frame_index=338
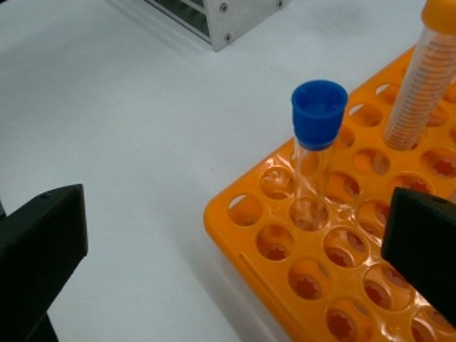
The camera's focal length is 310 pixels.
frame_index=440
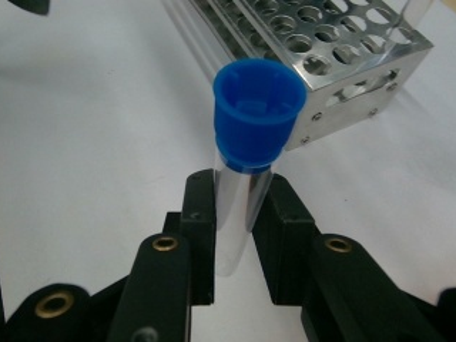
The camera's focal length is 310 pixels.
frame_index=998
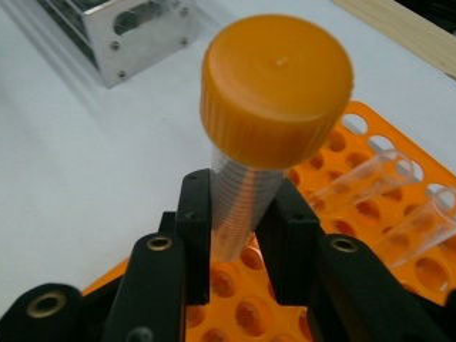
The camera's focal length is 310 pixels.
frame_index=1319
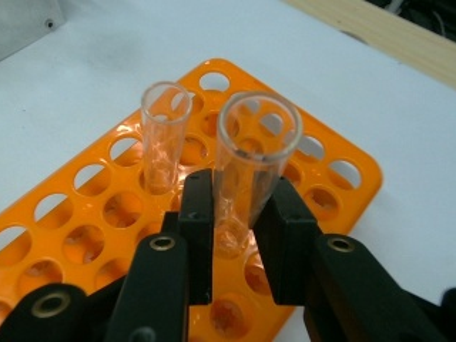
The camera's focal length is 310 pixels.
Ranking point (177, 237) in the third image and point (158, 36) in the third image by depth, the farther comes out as point (158, 36) in the third image.
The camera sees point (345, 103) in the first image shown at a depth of 9cm.
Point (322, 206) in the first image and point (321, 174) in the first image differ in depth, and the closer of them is point (321, 174) in the first image.
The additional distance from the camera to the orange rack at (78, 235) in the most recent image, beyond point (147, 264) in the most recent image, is 7cm.
